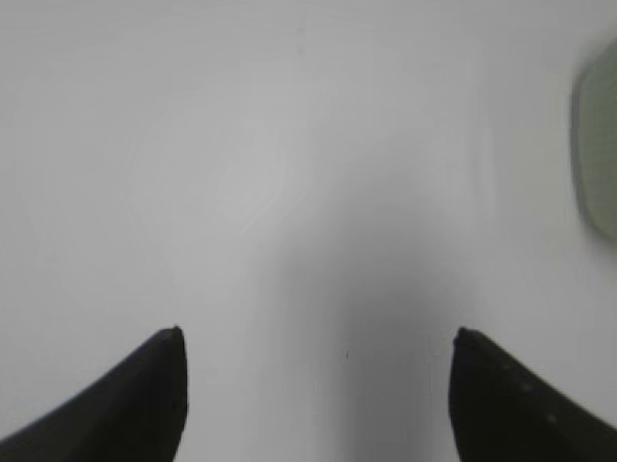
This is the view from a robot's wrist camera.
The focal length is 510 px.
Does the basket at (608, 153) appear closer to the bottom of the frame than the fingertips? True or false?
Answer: false
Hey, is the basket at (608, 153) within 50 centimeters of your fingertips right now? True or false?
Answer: true
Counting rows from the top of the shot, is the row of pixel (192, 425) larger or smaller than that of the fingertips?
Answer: larger
